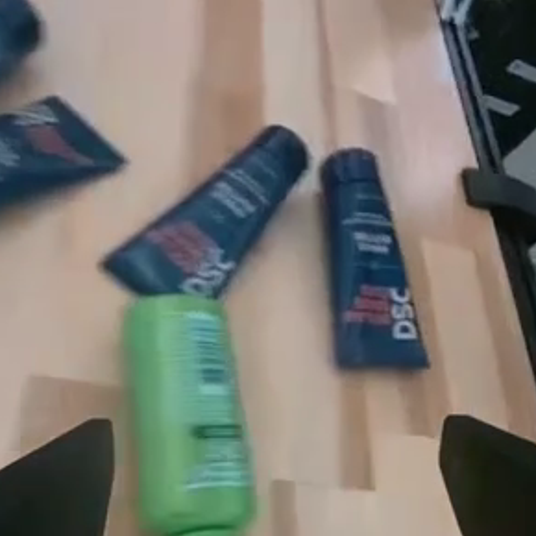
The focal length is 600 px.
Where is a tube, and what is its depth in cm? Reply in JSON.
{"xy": [204, 217], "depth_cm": 24.8}
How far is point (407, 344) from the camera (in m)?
0.263
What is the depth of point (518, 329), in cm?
30.8
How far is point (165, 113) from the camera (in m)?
0.296
